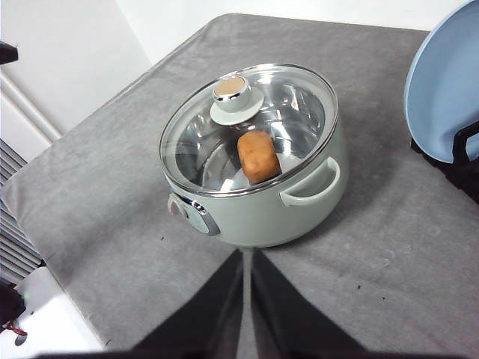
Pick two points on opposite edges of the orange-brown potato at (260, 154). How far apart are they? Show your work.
Real size ~ 4.8 cm
Endpoints: (240, 161), (275, 150)
Size in pixels = sqrt((275 - 240)**2 + (161 - 150)**2) = 37 px
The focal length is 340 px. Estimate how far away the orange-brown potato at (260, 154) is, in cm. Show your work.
Depth = focal length * real size / size in pixels = 340 * 4.8 / 37 = 44.1 cm
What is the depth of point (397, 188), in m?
0.465
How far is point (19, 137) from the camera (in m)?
1.346
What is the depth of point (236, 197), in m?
0.366
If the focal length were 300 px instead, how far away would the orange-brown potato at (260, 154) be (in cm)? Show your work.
Depth = focal length * real size / size in pixels = 300 * 4.8 / 37 = 38.9 cm
